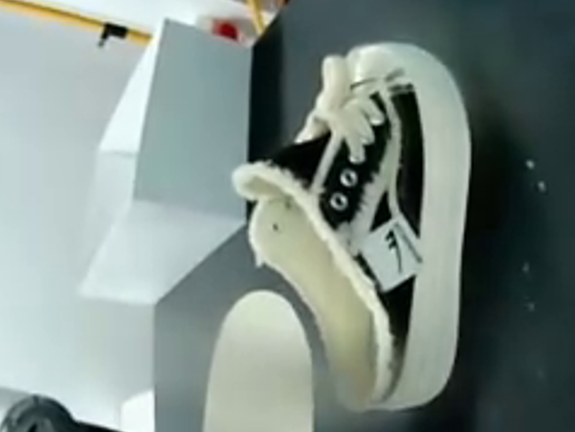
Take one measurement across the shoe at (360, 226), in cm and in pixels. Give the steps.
Actual span ≈ 13.8 cm
Endpoints: (250, 226), (462, 226)
Span in pixels = 462 − 250 = 212 px
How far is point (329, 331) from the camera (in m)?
0.322
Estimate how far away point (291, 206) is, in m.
0.321
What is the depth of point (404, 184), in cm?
30.3
